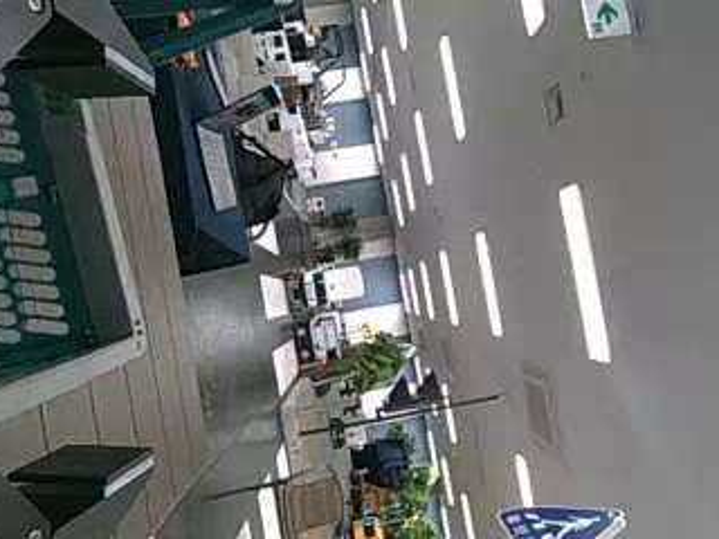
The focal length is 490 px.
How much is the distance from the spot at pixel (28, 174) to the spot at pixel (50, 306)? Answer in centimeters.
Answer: approx 9.1 centimeters
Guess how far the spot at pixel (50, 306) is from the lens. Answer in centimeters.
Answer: I'd say 34.9 centimeters.
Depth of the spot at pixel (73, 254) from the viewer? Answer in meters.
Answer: The camera is 0.348 meters from the spot at pixel (73, 254).
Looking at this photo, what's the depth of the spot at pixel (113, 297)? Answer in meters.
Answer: Roughly 0.351 meters from the viewpoint.
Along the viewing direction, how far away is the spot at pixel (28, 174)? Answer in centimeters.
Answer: About 33.4 centimeters.
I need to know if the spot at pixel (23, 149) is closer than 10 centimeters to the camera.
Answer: nope
